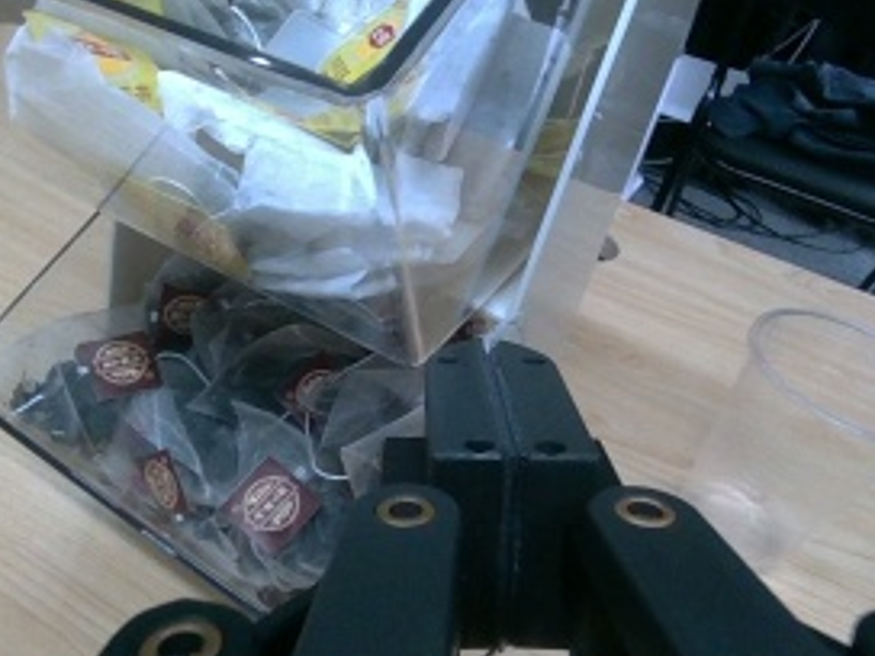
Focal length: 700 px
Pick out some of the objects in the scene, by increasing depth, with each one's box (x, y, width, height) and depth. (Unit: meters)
tea bag: [235, 135, 141, 129], 0.130 m
tea bag: [392, 151, 74, 113], 0.131 m
tea bag: [6, 26, 155, 157], 0.131 m
tea bag: [318, 357, 107, 138], 0.186 m
tea bag: [206, 402, 145, 193], 0.187 m
tea bag: [10, 360, 112, 90], 0.208 m
tea bag: [216, 325, 148, 112], 0.211 m
tea bag: [193, 283, 106, 100], 0.221 m
tea bag: [122, 354, 116, 154], 0.221 m

